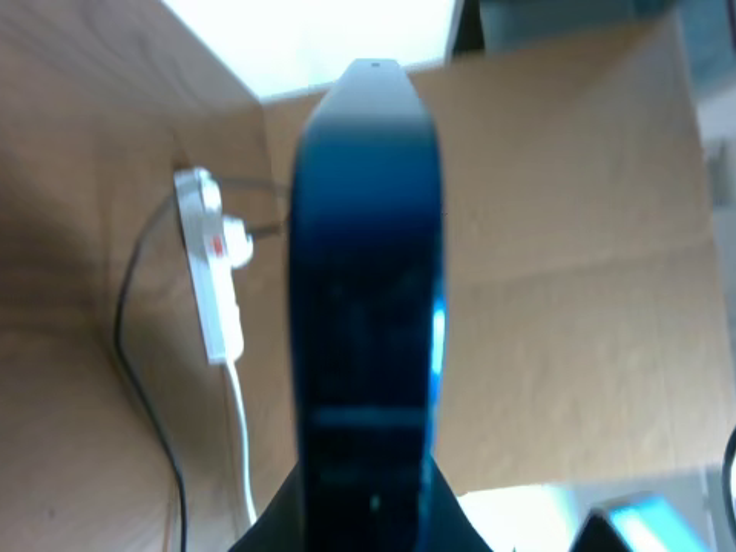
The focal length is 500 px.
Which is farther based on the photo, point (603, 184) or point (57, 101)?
point (603, 184)

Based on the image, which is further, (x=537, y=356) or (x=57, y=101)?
(x=537, y=356)

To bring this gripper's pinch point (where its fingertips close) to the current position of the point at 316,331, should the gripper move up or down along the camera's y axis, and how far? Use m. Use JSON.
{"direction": "up", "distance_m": 0.028}

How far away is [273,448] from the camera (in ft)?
2.35

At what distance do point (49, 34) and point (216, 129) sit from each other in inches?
13.06

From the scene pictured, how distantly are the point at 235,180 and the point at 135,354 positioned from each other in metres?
0.39

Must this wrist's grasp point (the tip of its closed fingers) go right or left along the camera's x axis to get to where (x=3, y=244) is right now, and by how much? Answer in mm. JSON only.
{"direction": "left", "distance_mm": 212}

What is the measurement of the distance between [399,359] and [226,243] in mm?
484

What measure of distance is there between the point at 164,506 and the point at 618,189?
86.1 cm

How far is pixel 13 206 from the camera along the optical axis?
11.90 inches

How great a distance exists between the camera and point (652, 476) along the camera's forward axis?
91.2 centimetres

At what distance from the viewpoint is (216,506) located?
0.51 meters

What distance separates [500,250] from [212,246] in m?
0.56

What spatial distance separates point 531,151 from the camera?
89.5 centimetres

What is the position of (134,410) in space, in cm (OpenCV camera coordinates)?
(-18.5, 10.6, 39.5)

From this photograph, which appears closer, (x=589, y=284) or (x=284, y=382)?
(x=284, y=382)

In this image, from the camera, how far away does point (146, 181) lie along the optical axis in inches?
18.64

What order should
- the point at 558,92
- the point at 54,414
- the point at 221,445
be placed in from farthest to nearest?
1. the point at 558,92
2. the point at 221,445
3. the point at 54,414

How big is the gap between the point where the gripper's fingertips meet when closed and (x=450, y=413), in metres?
0.86

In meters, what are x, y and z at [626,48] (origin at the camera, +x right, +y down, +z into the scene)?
(0.469, -0.413, 0.889)

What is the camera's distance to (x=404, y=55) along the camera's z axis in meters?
0.89

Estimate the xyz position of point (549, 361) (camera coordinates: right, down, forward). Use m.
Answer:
(0.332, 0.156, 0.904)

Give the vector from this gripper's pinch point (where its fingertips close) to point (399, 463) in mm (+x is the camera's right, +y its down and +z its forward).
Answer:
(3, -13, -39)

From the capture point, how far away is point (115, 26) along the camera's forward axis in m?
0.46

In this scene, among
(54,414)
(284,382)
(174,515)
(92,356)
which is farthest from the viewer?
(284,382)

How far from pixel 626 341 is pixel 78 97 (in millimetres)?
906

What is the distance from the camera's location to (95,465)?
13.37 inches
